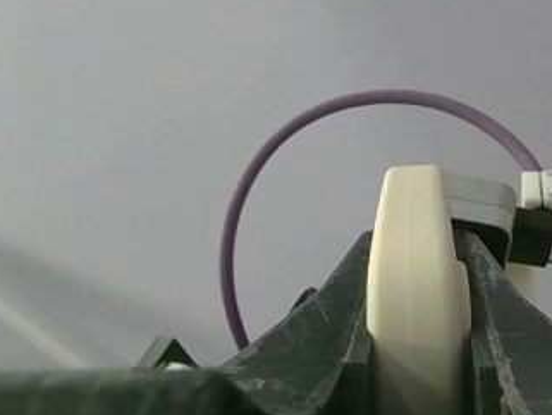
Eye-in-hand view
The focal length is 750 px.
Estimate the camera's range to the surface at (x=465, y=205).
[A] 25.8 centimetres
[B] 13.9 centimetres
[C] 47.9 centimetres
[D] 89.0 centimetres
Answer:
A
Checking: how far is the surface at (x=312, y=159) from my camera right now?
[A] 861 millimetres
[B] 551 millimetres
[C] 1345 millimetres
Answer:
A
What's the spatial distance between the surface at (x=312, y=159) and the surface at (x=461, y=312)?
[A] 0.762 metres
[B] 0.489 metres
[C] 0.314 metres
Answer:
A
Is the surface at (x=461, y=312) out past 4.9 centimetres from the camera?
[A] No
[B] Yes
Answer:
B
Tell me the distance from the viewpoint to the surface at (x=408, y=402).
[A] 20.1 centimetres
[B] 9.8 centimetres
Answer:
B
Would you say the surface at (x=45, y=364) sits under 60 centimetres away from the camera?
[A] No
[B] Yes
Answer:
A
